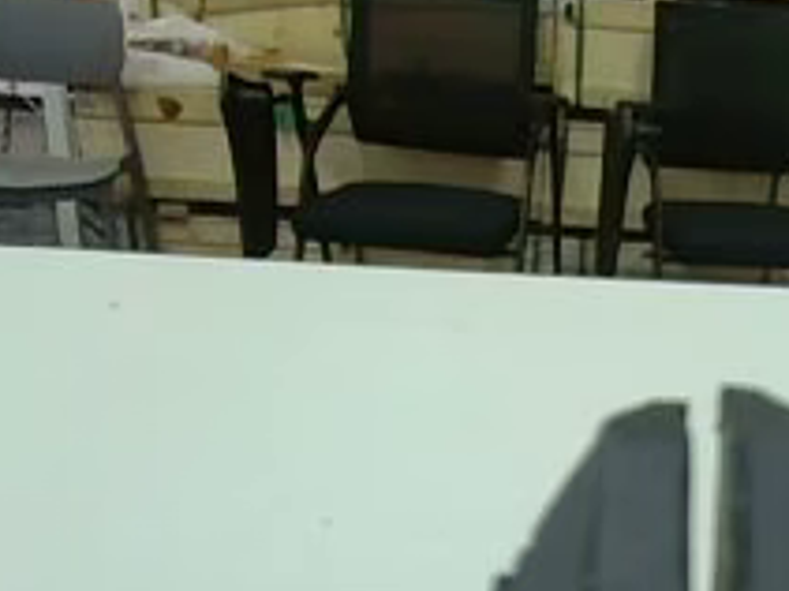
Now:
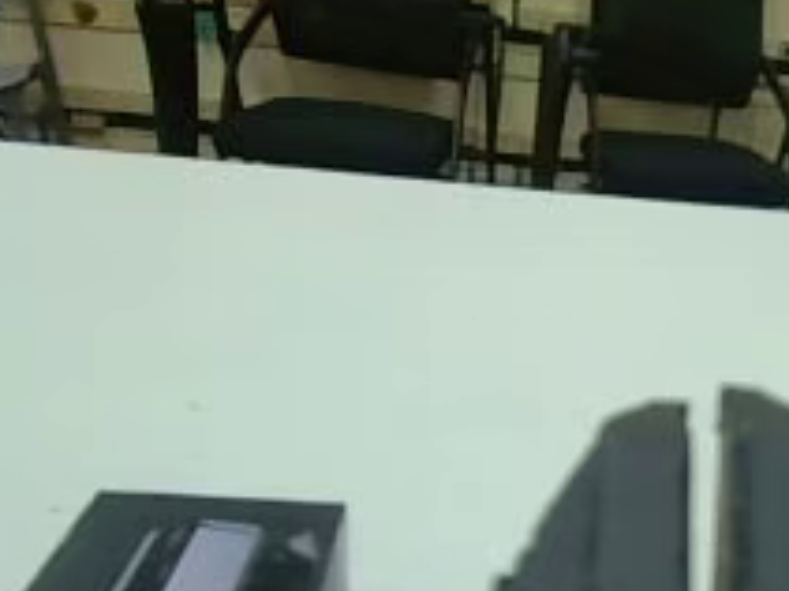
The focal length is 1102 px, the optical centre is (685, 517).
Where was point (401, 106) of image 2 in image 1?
[471, 186]
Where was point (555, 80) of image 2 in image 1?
[618, 155]
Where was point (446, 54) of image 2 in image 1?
[513, 134]
